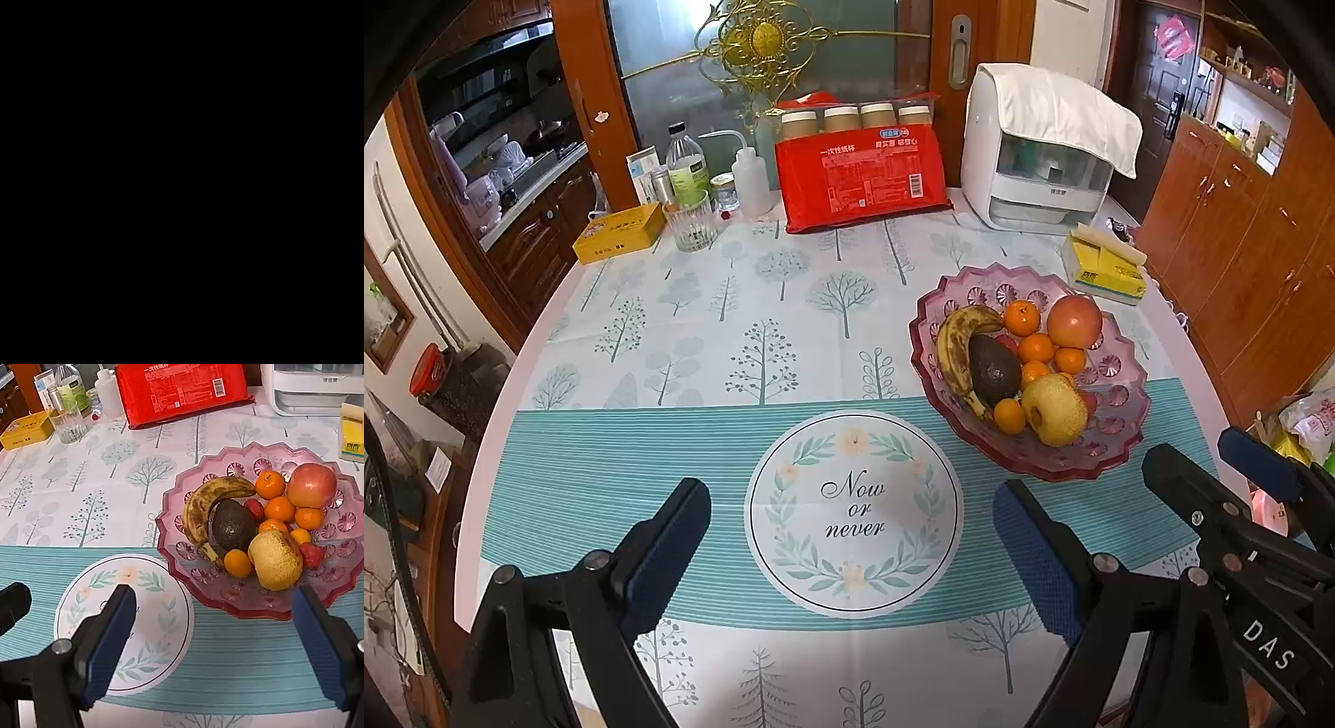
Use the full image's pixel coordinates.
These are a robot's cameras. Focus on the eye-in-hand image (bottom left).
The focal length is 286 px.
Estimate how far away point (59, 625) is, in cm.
34.1
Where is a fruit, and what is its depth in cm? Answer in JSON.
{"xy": [250, 524], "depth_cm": 36.4}
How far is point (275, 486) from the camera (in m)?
0.397
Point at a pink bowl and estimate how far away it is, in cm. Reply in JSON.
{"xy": [348, 566], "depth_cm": 30.1}
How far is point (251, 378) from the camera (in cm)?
70.4
